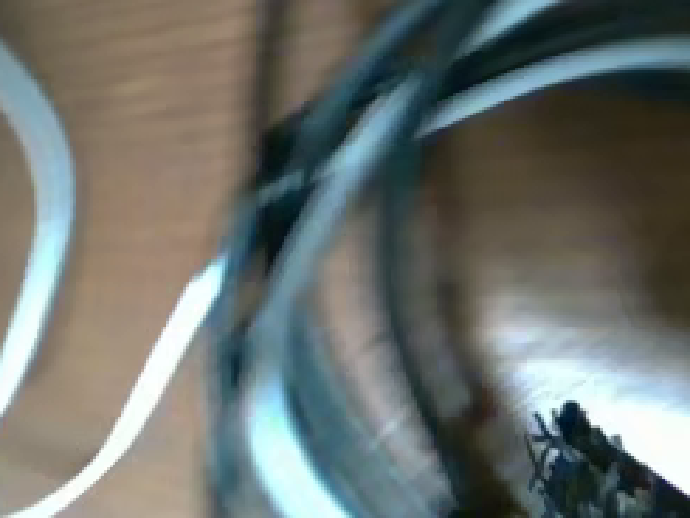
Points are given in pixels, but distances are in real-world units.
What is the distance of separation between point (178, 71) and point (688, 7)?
0.083 meters

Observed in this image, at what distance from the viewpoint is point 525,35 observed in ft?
0.411

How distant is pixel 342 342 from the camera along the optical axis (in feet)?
0.486

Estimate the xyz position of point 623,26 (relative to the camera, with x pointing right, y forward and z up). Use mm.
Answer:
(35, 118, 30)

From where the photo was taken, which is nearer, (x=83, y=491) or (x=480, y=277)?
(x=480, y=277)

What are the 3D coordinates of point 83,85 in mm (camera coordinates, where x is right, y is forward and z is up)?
(-50, 170, 33)

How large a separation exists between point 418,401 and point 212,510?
0.050m

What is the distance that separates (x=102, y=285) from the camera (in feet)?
0.573

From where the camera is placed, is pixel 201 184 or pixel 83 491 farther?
pixel 83 491

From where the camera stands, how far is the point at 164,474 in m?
0.173

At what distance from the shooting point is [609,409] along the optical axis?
128 mm

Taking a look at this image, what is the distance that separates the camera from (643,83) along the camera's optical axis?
0.118 meters

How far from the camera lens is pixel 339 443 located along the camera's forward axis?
5.96 inches

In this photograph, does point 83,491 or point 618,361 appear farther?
point 83,491

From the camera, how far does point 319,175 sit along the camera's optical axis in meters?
0.145

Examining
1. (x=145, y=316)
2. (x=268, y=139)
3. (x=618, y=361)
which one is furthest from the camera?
(x=145, y=316)

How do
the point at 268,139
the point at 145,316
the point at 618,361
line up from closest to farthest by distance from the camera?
the point at 618,361 → the point at 268,139 → the point at 145,316

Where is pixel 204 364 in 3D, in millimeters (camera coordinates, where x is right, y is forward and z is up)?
(-26, 164, -19)

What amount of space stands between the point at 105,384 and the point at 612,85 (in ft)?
0.362

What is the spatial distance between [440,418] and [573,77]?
0.054 m

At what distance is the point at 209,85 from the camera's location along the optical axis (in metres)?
0.154

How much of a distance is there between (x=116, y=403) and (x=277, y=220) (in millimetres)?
55
